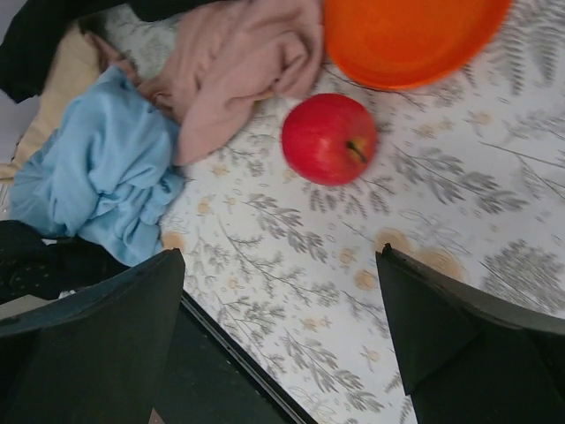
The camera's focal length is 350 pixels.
What's the camera's distance to pixel <55, 251> (cm)?
Answer:
~39.5 cm
Which one is closer up, pixel <418, 87> or pixel <201, 305>?
Answer:
pixel <418, 87>
At what distance from the camera does pixel <453, 77> appear (cm)?
Answer:
~27.6 cm
Tell me how far it is between pixel <418, 87> and pixel <94, 265>. (in cm)
Answer:
~42.1 cm
How far from pixel <201, 305> is pixel <55, 251> (cm)?
Answer:
~18.2 cm
